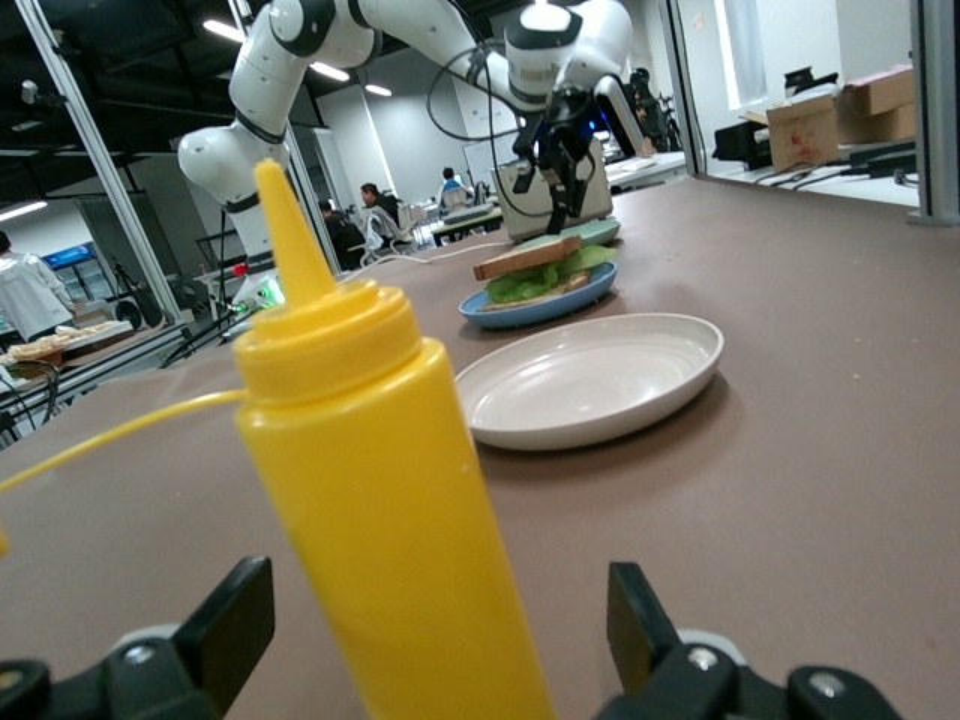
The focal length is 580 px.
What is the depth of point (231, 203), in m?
1.123
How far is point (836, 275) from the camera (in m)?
0.517
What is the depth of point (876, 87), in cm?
124.8
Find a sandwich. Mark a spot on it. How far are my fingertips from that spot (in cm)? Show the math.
Where the fingertips would meet: pixel (445, 573), depth ≈ 16.4 cm
Sandwich: pixel (540, 258), depth ≈ 69.3 cm
Forward = object depth - fingertip depth = 69.3 - 16.4 = 52.9 cm
Right of the fingertips ≈ 7.9 cm
Down from the fingertips ≈ -18.4 cm
Total distance = √(forward² + right² + down²) = √(52.9² + 7.9² + (-18.4)²) = 56.6 cm
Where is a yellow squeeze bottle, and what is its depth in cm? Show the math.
Position in the image: (375, 495)
Edge pixels: (264, 483), (463, 424)
Size in the image = √((463 - 264)² + (483 - 424)²) = 208 px
True size ≈ 5.0 cm
Distance = focal length · true size / size in the image = 580 · 5.0 / 208 = 13.9 cm
